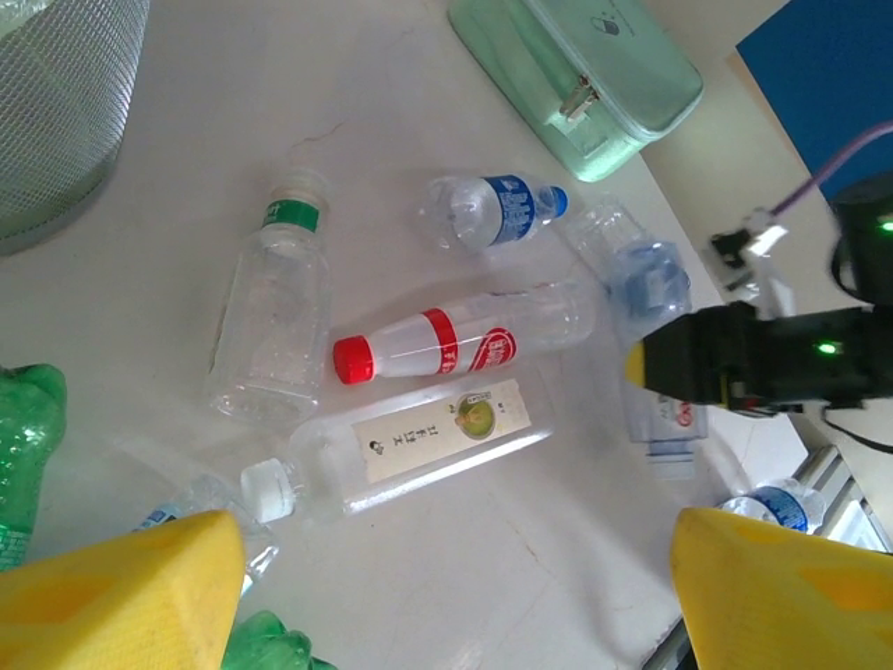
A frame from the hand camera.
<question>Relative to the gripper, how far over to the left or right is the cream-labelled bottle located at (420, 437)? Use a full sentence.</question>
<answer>The side-to-side move that centers the gripper on the cream-labelled bottle located at (420, 437) is 0.7 inches left.</answer>
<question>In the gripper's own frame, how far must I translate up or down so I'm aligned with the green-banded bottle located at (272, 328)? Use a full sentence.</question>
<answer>The gripper's vertical error to the green-banded bottle located at (272, 328), expressed in its own frame, is 2.4 inches down.</answer>
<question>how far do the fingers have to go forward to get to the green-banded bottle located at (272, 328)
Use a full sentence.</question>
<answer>The approach depth from the fingertips to the green-banded bottle located at (272, 328) is about 8.3 inches.</answer>
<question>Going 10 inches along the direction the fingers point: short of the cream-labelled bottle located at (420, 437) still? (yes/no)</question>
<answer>No</answer>
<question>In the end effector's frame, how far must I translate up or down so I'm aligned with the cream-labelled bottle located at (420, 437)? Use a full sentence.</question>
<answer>For the arm to point straight at the cream-labelled bottle located at (420, 437), its up/down shift in the gripper's frame is 4.6 inches down.</answer>
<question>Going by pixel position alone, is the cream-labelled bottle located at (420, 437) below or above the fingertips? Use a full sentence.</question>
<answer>The cream-labelled bottle located at (420, 437) appears above the fingertips in the picture.</answer>
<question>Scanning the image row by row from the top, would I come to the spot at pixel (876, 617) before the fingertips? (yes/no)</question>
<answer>No.</answer>
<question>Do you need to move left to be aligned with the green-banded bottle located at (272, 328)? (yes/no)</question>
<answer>Yes</answer>
